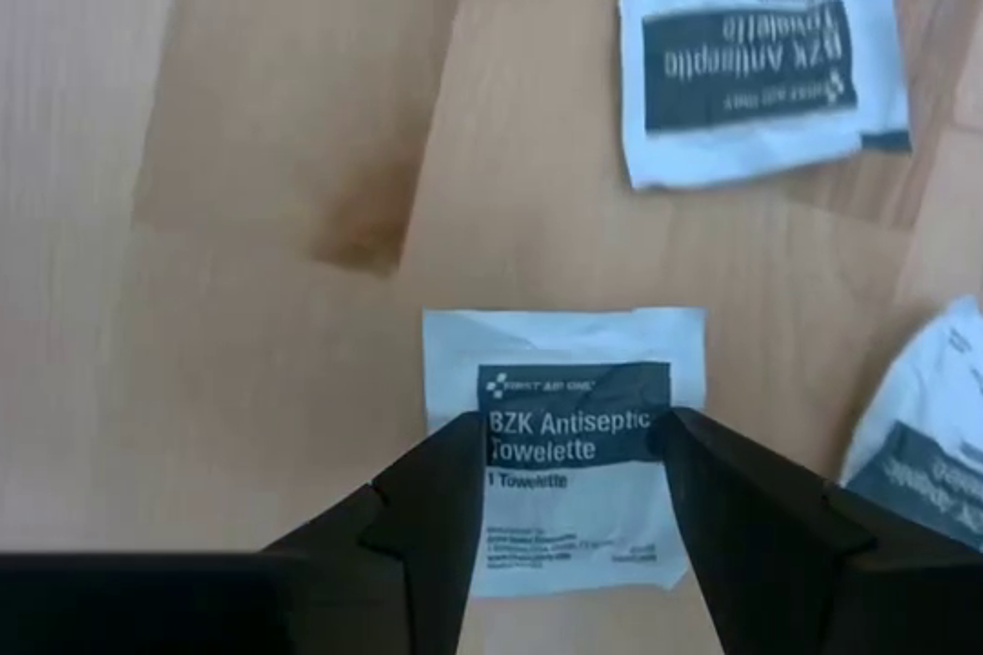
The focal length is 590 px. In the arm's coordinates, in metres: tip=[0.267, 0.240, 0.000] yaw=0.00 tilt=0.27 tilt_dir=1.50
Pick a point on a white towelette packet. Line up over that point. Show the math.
White towelette packet: at (565, 452)
Spot straight below the gripper: (572, 431)
Error right in the image ~ -0.002 m
Error up in the image ~ -0.004 m
Image right, in the arm's axes = (cos(yaw), sin(yaw)) = (cos(0.00), sin(0.00)) = (1.000, 0.000)
Image up, in the arm's axes = (-sin(yaw), cos(yaw)) = (0.000, 1.000)
Move = error right * image right + error up * image up = -0.002 * (1.000, 0.000) + (-0.004) * (0.000, 1.000) = (-0.002, -0.004) m
Goal = tip + move = (0.267, 0.240) + (-0.002, -0.004) = (0.265, 0.236) m
Distance to move = sqrt((-0.002)**2 + (-0.004)**2) = 0.004 m
Lined up before the move (within 0.02 m)? 0.004 < 0.02, so yes
